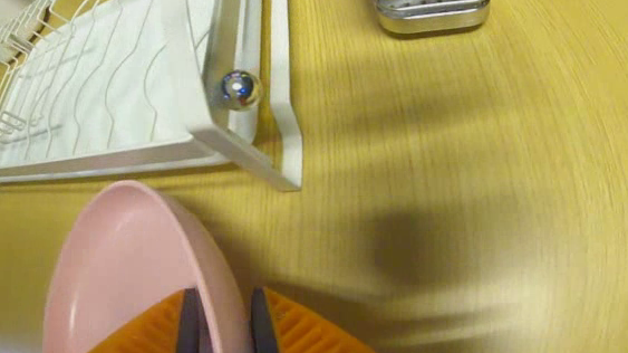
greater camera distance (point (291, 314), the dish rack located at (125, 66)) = dish rack located at (125, 66)
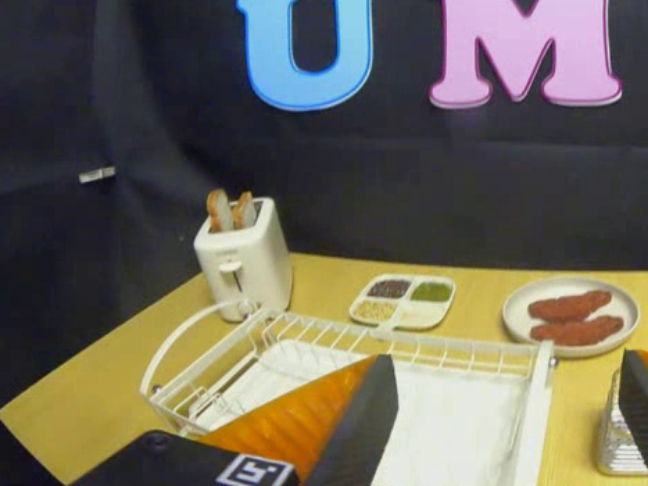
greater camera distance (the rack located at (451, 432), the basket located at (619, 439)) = rack
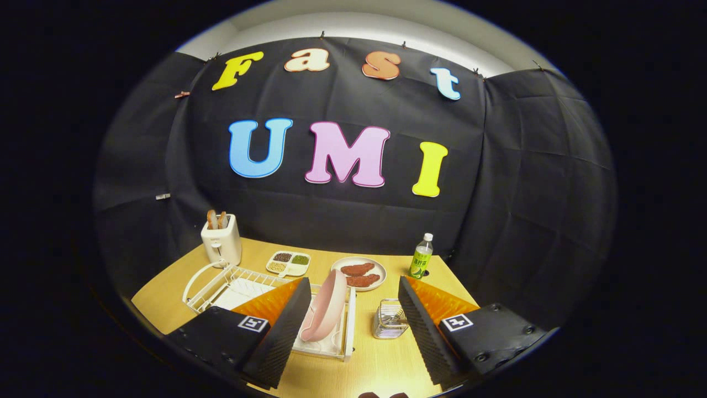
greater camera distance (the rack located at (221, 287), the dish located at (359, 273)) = dish
